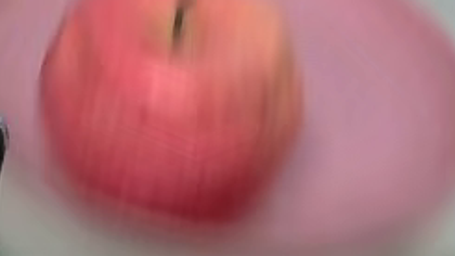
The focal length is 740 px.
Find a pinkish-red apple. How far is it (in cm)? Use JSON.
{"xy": [169, 75], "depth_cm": 19.0}
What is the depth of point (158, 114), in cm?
19.0
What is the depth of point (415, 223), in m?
0.236
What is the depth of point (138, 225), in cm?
21.4
